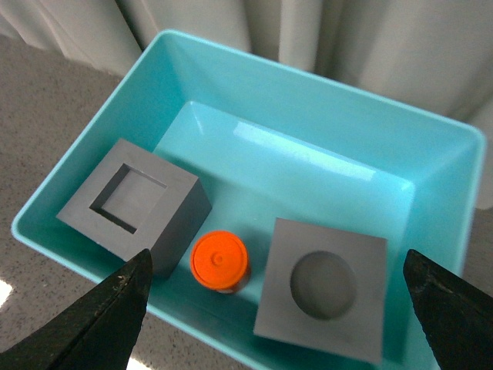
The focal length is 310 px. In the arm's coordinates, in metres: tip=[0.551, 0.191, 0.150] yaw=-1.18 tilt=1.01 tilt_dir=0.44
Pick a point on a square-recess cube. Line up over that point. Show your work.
Square-recess cube: pixel (137, 202)
Going straight down, the gripper lands at: (268, 308)
Error right in the picture ~ -0.117 m
Error up in the picture ~ 0.089 m
Picture right, in the arm's axes = (cos(yaw), sin(yaw)) = (cos(-1.18), sin(-1.18)) = (0.381, -0.925)
Picture up, in the arm's axes = (-sin(yaw), cos(yaw)) = (0.925, 0.381)
Move = error right * picture right + error up * picture up = -0.117 * (0.381, -0.925) + 0.089 * (0.925, 0.381) = (0.038, 0.142) m
Goal = tip + move = (0.551, 0.191) + (0.038, 0.142) = (0.589, 0.333) m
Length of the move = sqrt(0.038**2 + 0.142**2) = 0.147 m
Lined up before moving (within 0.02 m)? 0.147 >= 0.02, so no
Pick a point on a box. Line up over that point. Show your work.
Box: pixel (283, 142)
Going straight down, the gripper lands at: (268, 308)
Error right in the picture ~ 0.022 m
Error up in the picture ~ 0.197 m
Picture right, in the arm's axes = (cos(yaw), sin(yaw)) = (cos(-1.18), sin(-1.18)) = (0.381, -0.925)
Picture up, in the arm's axes = (-sin(yaw), cos(yaw)) = (0.925, 0.381)
Move = error right * picture right + error up * picture up = 0.022 * (0.381, -0.925) + 0.197 * (0.925, 0.381) = (0.191, 0.055) m
Goal = tip + move = (0.551, 0.191) + (0.191, 0.055) = (0.742, 0.246) m
Length of the move = sqrt(0.191**2 + 0.055**2) = 0.199 m
Lined up before moving (within 0.02 m)? 0.199 >= 0.02, so no
